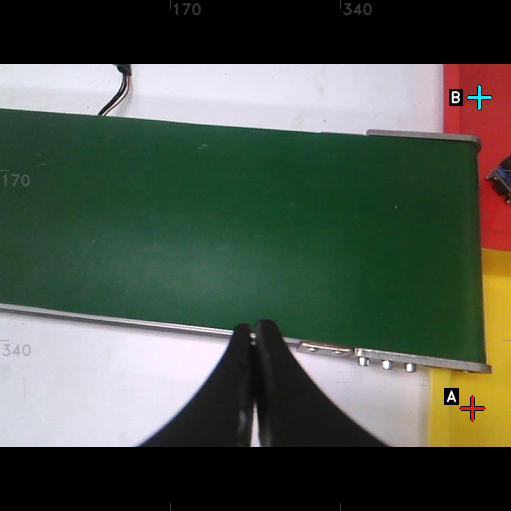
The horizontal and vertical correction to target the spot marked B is 20.5 centimeters to the right and 7.2 centimeters up.
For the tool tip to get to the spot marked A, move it 15.6 centimeters to the right, 14.0 centimeters down and 13.1 centimeters forward.
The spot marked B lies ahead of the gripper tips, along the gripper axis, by 29.7 centimeters.
